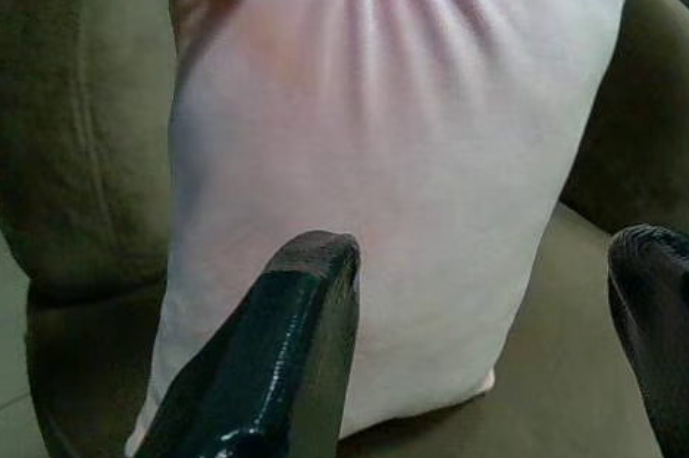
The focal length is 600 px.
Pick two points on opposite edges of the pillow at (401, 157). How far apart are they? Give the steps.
True size ≈ 22.5 cm
Edge pixels: (170, 131), (565, 176)
Size in pixels = √((565 - 170)² + (176 - 131)²) = 398 px
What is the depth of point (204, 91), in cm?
27.8
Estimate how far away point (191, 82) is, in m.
0.280
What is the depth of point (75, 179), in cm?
47.4
